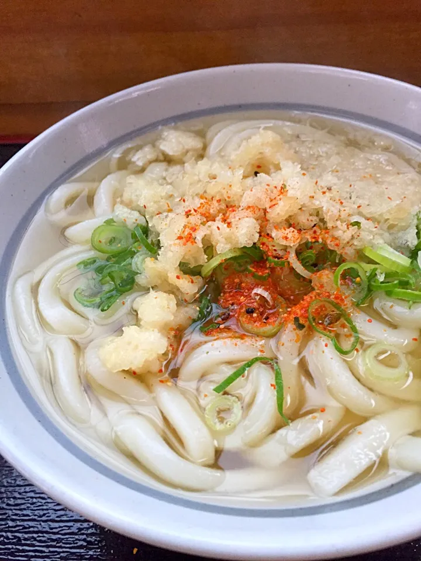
Q: To grasp the white noodle seen at x=158, y=450, what opening width is needed?
A: 0.009 m
Q: I want to know how far the sliced green onion seen at x=244, y=370 is from the camera.
A: 0.251 m
Q: How far does the camera sit from the white noodle seen at x=158, y=450?
A: 0.237 m
